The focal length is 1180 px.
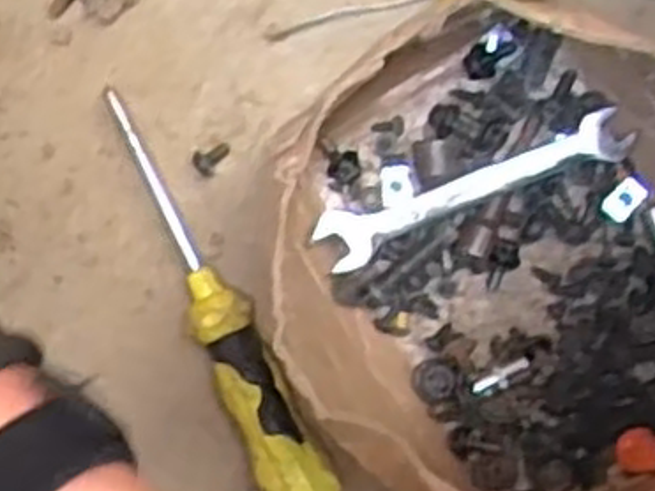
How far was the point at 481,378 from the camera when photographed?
0.489m

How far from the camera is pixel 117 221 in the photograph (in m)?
0.509

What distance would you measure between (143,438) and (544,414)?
0.565 ft

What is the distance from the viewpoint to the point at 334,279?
0.490 m

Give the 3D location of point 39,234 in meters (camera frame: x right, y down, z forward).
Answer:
(-0.123, -0.005, 0.507)

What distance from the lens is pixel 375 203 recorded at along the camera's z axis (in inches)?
19.62

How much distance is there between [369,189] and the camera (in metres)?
0.500

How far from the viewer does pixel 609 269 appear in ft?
1.603

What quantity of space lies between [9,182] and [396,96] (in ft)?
0.555

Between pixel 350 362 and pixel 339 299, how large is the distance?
0.027 metres

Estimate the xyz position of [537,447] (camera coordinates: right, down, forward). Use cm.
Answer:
(8.7, 8.4, 49.1)

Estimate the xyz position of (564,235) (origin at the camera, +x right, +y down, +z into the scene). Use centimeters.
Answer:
(9.7, -0.4, 48.7)

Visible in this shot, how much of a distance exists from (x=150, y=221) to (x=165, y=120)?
43 mm

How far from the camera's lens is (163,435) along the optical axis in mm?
512

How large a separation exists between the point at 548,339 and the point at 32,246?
223mm

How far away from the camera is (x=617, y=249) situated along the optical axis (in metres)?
0.488

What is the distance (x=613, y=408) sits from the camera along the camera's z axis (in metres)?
0.487
